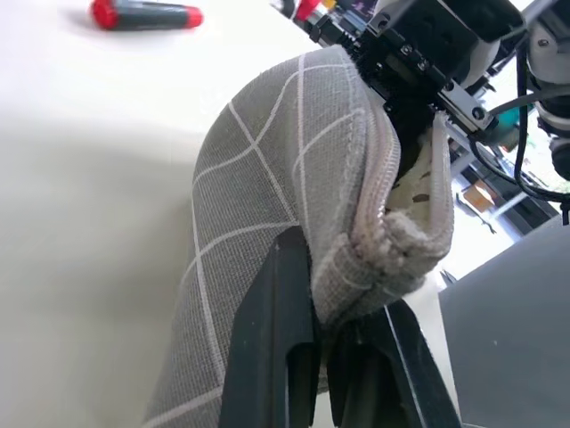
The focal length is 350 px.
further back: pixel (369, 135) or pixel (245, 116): pixel (245, 116)
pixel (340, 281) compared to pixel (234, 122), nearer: pixel (340, 281)
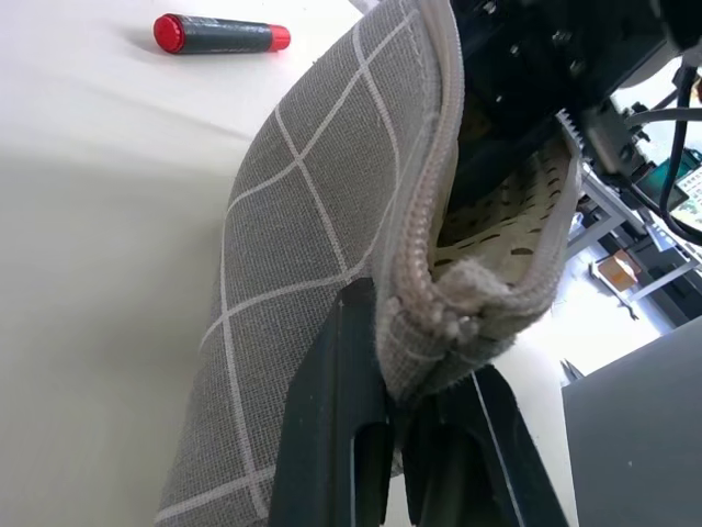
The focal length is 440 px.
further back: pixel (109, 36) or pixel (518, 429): pixel (109, 36)
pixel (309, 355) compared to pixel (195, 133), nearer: pixel (309, 355)
